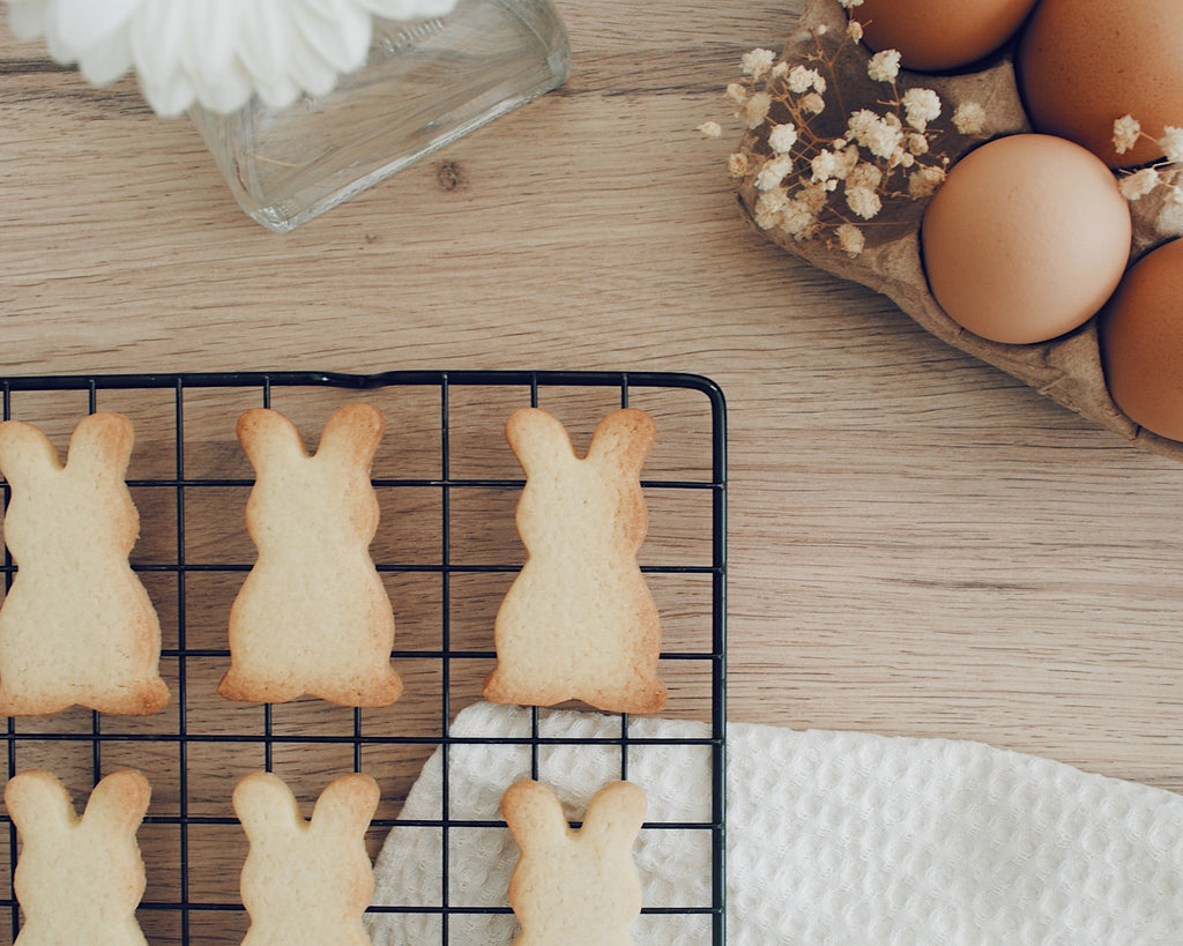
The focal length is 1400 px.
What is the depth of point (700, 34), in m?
0.33
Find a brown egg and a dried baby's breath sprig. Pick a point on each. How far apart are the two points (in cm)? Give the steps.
Brown egg: pixel (1025, 239), depth ≈ 27.8 cm
Dried baby's breath sprig: pixel (835, 142), depth ≈ 30.1 cm
Offset in the image plane ≈ 4.2 cm
Depth offset = 30.1 - 27.8 = 2.3 cm
Straight-line distance = √(offset in the image plane² + depth offset²) = √(4.2² + 2.3²) = 4.8 cm
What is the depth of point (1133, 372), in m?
0.29
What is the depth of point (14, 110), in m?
0.34
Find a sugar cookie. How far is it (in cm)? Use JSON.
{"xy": [579, 571], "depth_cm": 30.5}
